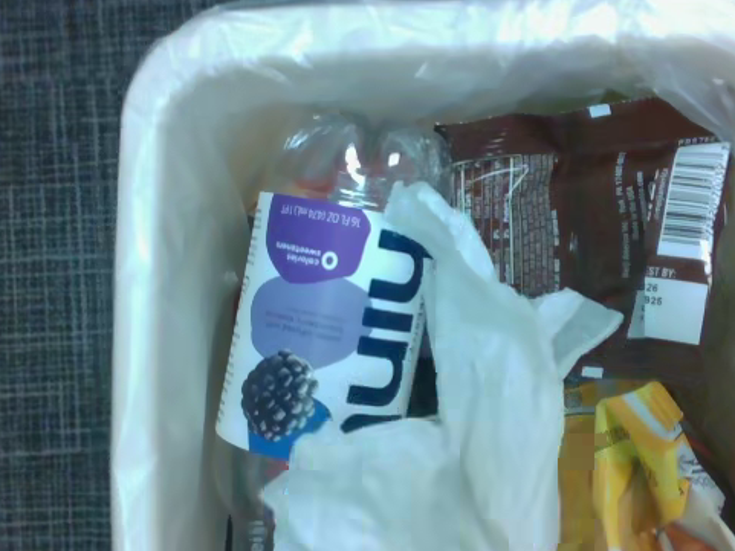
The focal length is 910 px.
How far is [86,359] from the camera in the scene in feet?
1.016

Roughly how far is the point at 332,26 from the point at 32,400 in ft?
0.561

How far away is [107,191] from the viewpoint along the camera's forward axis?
12.24 inches

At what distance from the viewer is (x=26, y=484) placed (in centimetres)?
30.9

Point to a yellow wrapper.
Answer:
(621, 467)

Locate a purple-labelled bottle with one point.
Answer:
(318, 330)

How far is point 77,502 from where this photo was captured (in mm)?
307

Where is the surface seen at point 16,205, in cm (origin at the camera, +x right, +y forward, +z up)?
(-11.8, 31.3, 2.4)

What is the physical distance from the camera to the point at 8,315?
0.312 m

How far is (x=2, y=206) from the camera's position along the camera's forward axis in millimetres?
313

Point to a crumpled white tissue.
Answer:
(453, 513)

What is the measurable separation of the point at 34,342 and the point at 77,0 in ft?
0.380

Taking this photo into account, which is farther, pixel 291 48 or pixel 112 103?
pixel 112 103

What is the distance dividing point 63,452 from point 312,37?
0.561ft

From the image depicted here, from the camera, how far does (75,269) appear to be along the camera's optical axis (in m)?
0.311

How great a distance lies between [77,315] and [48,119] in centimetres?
6.7

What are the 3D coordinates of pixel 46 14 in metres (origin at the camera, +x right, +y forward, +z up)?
(-0.108, 0.314, 0.088)

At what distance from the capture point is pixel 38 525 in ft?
1.009

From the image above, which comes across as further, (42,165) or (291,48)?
(42,165)

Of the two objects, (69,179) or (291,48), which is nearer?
(291,48)
